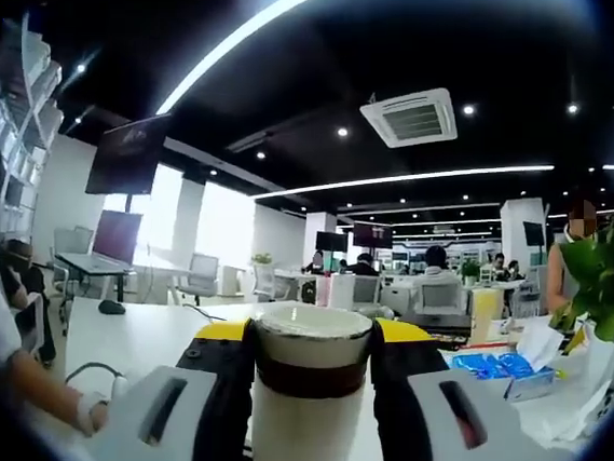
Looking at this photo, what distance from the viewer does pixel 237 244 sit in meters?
5.43

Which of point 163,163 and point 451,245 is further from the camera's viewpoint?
point 451,245

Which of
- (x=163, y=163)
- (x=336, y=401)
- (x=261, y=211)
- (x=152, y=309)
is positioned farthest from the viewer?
(x=261, y=211)

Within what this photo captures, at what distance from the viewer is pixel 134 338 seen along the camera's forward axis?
1.277 feet

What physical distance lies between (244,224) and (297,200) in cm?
157.1

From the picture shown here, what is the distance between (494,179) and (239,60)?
5102 millimetres

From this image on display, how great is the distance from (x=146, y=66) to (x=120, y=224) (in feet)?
7.98

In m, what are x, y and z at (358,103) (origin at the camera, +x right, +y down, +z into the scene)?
(0.653, -1.599, 2.498)

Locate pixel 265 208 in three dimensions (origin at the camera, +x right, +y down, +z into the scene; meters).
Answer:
(-1.101, -0.577, 6.042)

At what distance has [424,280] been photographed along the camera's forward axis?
74.40 inches

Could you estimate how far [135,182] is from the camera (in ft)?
2.31

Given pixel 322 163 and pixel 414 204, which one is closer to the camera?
pixel 322 163

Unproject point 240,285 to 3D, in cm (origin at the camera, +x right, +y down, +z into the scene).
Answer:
(-141.4, 117.6, 459.5)

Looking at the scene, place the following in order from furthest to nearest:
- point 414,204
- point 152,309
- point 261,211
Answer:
1. point 261,211
2. point 414,204
3. point 152,309

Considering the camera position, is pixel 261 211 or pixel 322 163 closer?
pixel 322 163

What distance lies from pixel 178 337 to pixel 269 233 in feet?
18.11

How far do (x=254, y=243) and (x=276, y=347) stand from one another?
5684 millimetres

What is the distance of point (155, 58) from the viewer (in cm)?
161.9

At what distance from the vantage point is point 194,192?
4.63m

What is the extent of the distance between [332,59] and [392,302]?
9.289 feet

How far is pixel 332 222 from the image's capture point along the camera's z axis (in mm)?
6363

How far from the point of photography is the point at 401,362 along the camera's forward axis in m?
0.07

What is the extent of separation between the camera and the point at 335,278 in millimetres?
918
